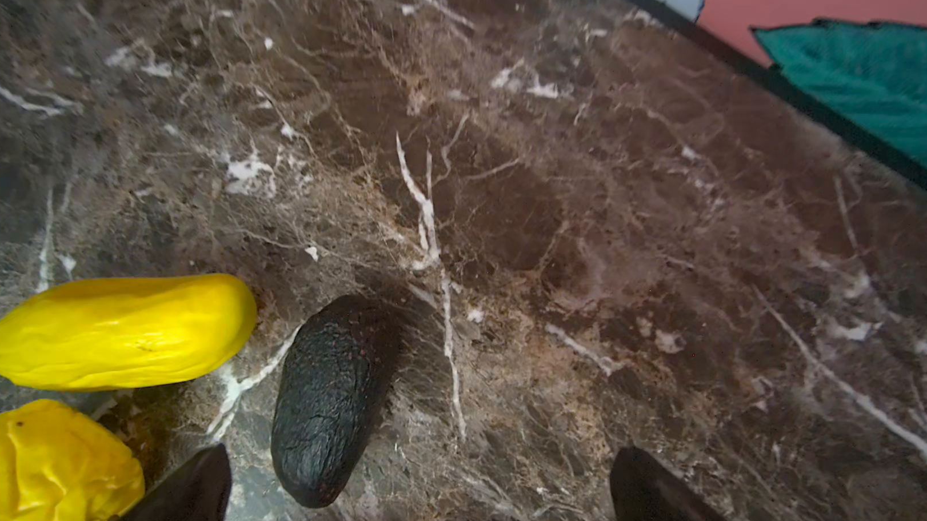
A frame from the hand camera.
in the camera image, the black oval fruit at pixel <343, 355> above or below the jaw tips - above
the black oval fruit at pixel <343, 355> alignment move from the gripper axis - 0.034 metres to the left, 0.033 metres down
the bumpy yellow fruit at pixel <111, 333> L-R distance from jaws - 0.134 metres to the left
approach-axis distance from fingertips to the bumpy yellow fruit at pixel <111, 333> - 0.070 metres
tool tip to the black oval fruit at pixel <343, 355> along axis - 0.074 metres
